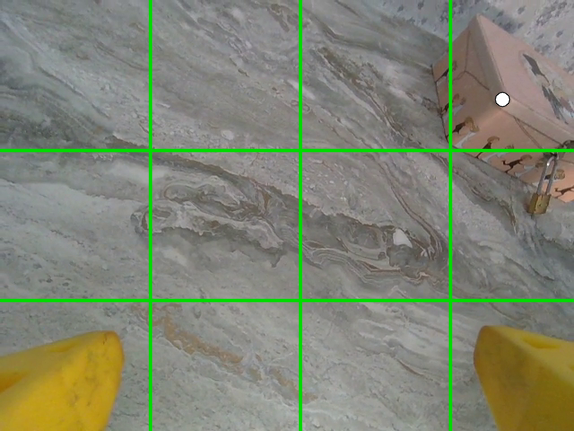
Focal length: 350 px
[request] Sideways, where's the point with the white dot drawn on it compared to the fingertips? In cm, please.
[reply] right: 23 centimeters
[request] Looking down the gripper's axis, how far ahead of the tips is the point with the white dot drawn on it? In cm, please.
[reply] 33 centimeters
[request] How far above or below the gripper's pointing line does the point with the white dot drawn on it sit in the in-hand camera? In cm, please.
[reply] up: 2 centimeters
